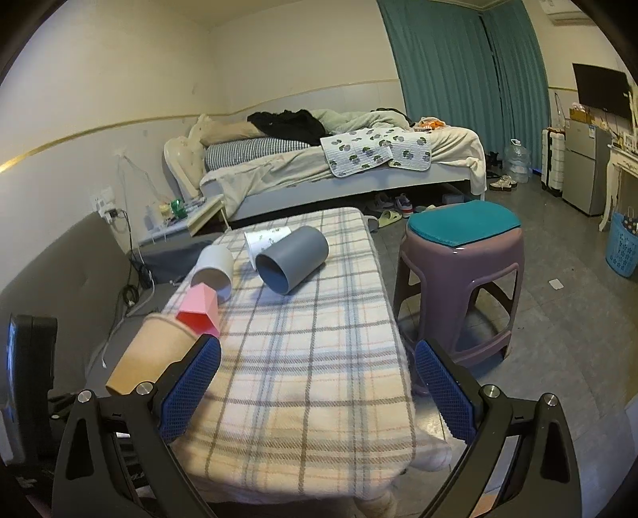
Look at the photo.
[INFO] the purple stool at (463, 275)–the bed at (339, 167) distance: 115.7 cm
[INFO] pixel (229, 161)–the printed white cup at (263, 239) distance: 147.7 cm
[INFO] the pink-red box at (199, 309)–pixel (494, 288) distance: 89.7 cm
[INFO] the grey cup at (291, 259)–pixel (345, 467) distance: 26.6 cm
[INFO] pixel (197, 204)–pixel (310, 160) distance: 74.1 cm
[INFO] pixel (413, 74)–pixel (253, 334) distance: 331.2 cm
